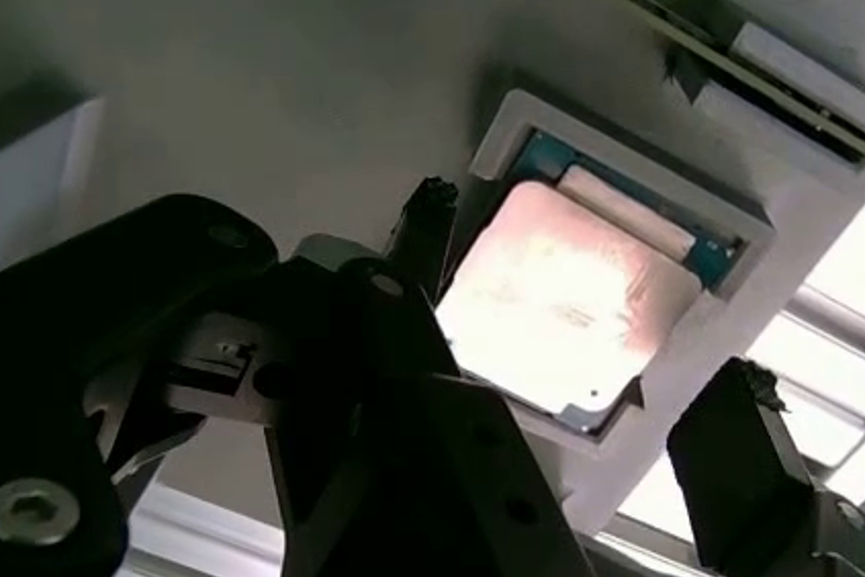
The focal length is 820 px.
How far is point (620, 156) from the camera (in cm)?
14.7
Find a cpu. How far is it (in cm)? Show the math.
Pixel: (567, 299)
Edges: (466, 252), (646, 361)
Size in pixels = √((646 - 466)² + (361 - 252)²) = 210 px
Real size ≈ 4.3 cm
Depth = focal length · real size / size in pixels = 820 · 4.3 / 210 = 16.8 cm
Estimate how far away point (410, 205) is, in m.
0.14
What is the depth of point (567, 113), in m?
0.15
